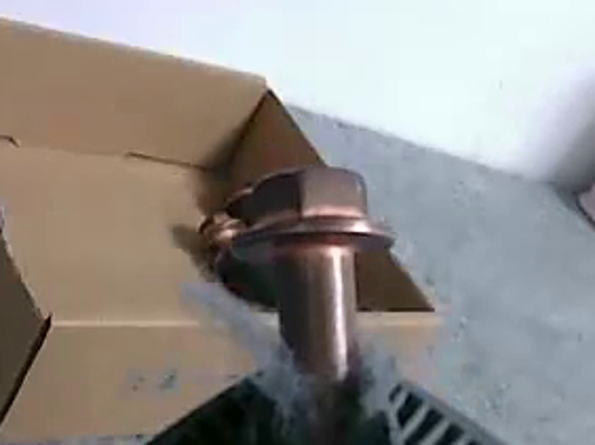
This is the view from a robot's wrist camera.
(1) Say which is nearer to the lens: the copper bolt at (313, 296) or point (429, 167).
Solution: The copper bolt at (313, 296).
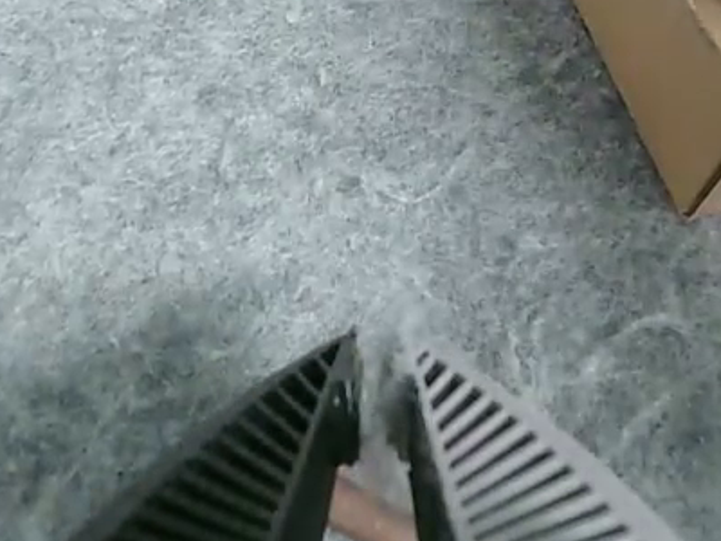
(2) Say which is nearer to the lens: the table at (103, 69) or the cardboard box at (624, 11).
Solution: The cardboard box.
